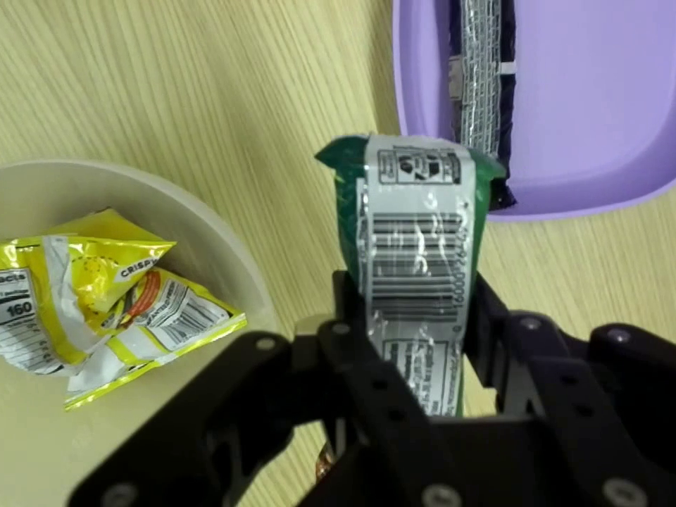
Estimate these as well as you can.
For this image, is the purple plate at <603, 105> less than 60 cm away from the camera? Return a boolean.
true

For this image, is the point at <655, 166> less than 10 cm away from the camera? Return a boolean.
false

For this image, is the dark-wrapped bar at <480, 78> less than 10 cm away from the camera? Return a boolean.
false

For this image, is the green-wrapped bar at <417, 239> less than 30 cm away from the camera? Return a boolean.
true

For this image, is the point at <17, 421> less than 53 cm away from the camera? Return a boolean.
true

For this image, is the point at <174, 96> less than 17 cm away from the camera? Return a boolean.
false

